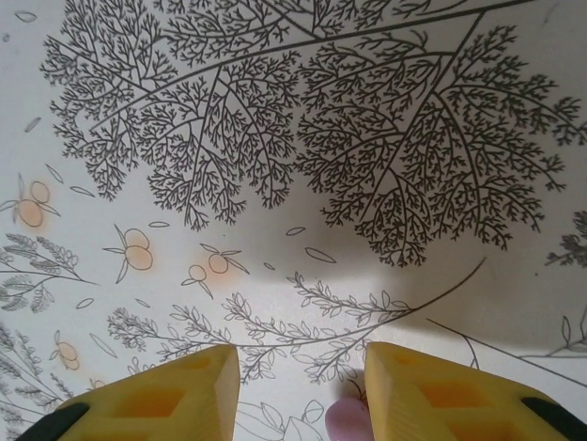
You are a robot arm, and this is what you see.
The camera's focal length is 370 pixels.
[request] Can you estimate how far the loose bud near column 344, row 426 is from pixel column 227, row 105? No need to be exact. Write numbers in words.
[reply] Ten centimetres
[request] depth from camera for the loose bud near column 344, row 426
No need to be exact. Write numbers in words.
[reply] Eleven centimetres
[request] I want to know how far pixel column 441, row 263 is from the camera. No need to be exact. Write numbers in words.
[reply] Nine centimetres
[request] For pixel column 31, row 29 and pixel column 554, row 271, which is farther from the camera?
[reply] Pixel column 31, row 29
[request] I'd like the distance from the camera to pixel column 227, row 105. No need to be exact. Write numbers in words.
[reply] Ten centimetres
[request] How far from the camera would you say pixel column 553, row 23 is? No need to be exact. Write numbers in words.
[reply] Seven centimetres
[request] In this picture, how far from the camera is pixel column 415, row 124? No need to be exact. Write numbers in words.
[reply] Eight centimetres
[request] How far is pixel column 415, row 124 away from pixel column 441, row 263? No need to be exact. Write numbers in words.
[reply] Four centimetres
